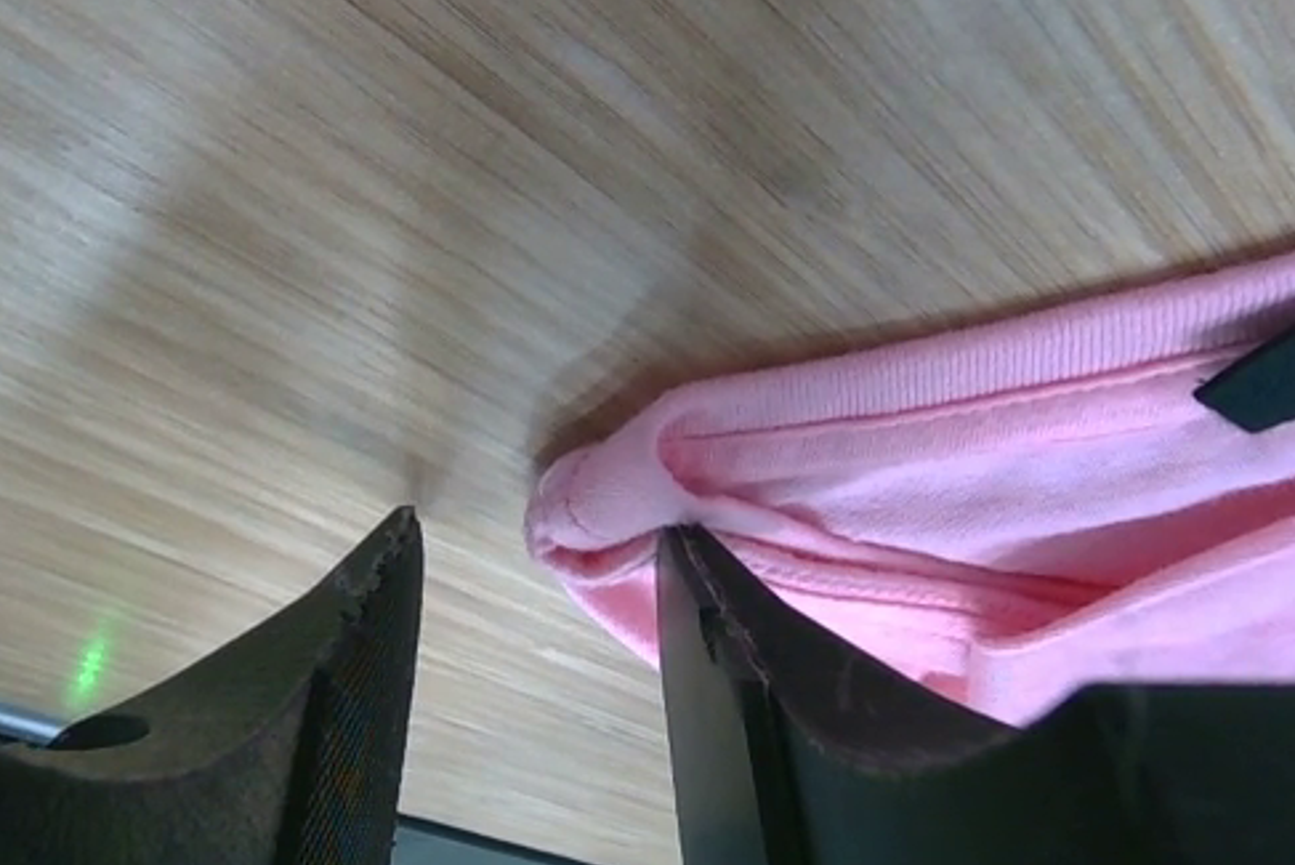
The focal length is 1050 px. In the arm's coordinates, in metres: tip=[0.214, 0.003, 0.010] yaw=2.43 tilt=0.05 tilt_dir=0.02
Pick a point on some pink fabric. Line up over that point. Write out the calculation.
Pink fabric: at (1011, 509)
Where the gripper would land: (545, 538)
Error right in the picture ≈ 0.061 m
Error up in the picture ≈ 0.015 m
Picture right, in the arm's axes = (cos(yaw), sin(yaw)) = (cos(2.43), sin(2.43)) = (-0.757, 0.653)
Picture up, in the arm's axes = (-sin(yaw), cos(yaw)) = (-0.653, -0.757)
Move = error right × picture right + error up × picture up = 0.061 × (-0.757, 0.653) + 0.015 × (-0.653, -0.757) = (-0.056, 0.028) m
Goal = tip + move = (0.214, 0.003) + (-0.056, 0.028) = (0.158, 0.031) m
Length of the move = √((-0.056)² + 0.028²) = 0.063 m
Already lined up (within 0.02 m)? 0.063 ≥ 0.02, so no
